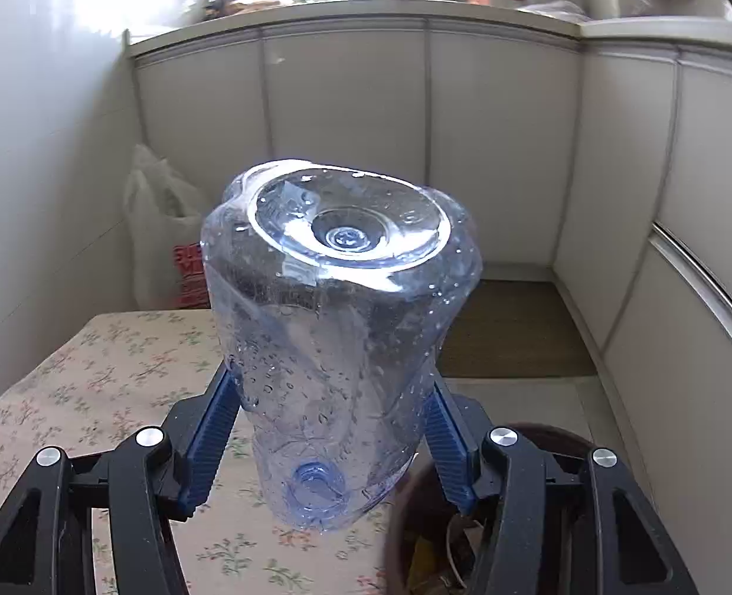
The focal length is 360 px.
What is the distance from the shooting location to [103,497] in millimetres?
55

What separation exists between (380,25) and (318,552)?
0.948m

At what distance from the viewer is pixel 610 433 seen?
61.9 centimetres

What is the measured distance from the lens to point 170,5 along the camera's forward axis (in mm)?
787

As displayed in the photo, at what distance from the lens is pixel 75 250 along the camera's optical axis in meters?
0.656

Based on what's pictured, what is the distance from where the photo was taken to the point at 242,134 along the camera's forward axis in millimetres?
847

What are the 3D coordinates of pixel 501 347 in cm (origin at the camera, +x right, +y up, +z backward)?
(33.7, -12.5, -85.6)

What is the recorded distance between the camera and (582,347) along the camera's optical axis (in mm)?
838

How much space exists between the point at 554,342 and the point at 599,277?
0.738 ft

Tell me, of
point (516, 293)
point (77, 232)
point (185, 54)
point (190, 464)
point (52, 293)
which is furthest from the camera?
point (516, 293)

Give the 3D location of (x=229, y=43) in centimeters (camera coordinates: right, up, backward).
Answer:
(-32.6, 63.6, -70.0)

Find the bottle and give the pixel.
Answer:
(340, 329)

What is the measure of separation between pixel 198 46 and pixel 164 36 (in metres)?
0.112

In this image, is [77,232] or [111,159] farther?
[111,159]

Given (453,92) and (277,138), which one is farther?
(277,138)

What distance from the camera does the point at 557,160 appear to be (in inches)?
32.03

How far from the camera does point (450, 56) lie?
2.294 ft

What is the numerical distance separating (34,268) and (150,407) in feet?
1.615
